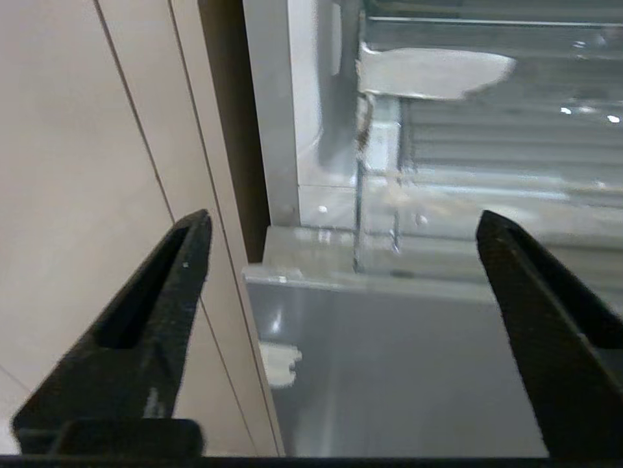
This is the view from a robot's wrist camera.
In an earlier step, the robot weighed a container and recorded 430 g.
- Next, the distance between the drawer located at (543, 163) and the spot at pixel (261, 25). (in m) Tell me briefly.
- I'd say 0.217 metres.
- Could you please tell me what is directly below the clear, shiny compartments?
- A smooth grey panel is directly below the clear compartments.
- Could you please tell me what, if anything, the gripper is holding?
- Nothing at all
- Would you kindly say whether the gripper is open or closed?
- The gripper is open.
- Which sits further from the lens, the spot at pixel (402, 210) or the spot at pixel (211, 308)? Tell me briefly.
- It's the spot at pixel (211, 308).
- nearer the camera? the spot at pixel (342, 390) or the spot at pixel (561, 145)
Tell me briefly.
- The spot at pixel (561, 145), by the look of it.
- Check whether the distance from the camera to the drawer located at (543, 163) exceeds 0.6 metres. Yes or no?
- no
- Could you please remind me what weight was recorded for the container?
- The recorded weight was 430 g.
